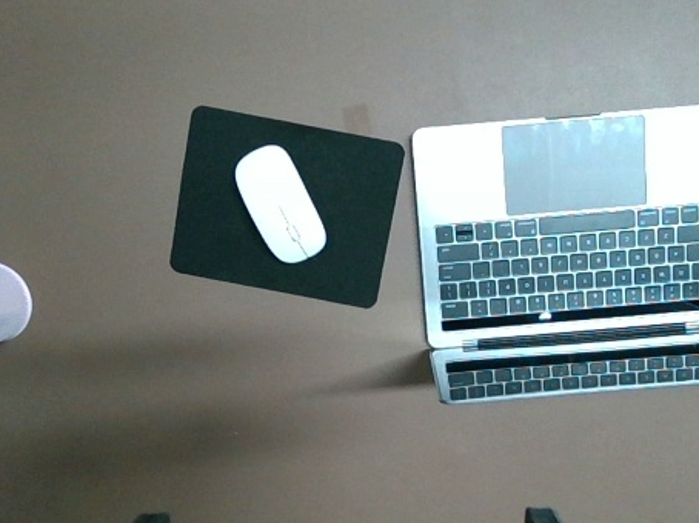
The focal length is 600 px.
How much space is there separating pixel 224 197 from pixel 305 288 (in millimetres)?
117

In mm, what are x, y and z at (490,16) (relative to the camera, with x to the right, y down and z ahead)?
(131, -227, 558)

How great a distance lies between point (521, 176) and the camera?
1.835 feet

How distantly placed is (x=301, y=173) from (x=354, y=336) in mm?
167

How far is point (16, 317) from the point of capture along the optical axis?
1.948 ft

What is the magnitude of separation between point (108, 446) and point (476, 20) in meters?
0.56

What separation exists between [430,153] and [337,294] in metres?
0.16

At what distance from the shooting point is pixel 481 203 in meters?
0.56

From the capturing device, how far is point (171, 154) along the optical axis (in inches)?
23.24

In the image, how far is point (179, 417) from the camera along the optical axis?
60.9 cm

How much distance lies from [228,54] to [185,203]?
14.6 centimetres

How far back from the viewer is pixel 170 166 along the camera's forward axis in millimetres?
591

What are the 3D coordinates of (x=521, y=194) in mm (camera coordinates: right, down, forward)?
(163, -63, 560)

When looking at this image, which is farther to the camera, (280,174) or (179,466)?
(179,466)

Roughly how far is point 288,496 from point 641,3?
0.59m

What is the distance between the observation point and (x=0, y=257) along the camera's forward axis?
0.61 metres

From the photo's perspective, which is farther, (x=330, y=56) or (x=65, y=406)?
(x=65, y=406)

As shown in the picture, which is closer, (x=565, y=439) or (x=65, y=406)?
(x=565, y=439)

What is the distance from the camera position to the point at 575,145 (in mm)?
554

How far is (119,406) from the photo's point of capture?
613 mm

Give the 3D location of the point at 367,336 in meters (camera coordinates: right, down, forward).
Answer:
(0.018, 0.074, 0.589)
